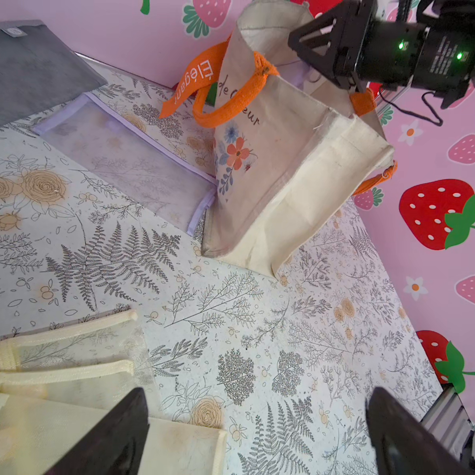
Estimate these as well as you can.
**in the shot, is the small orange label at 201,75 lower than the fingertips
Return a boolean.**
False.

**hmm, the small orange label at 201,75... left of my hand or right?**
I'm going with left.

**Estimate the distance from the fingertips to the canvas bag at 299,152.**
Around 9.8 in, I'd say.

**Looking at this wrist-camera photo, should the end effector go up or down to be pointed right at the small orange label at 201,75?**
Go up to aim at the small orange label at 201,75.

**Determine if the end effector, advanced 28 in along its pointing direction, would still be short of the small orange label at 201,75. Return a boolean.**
False

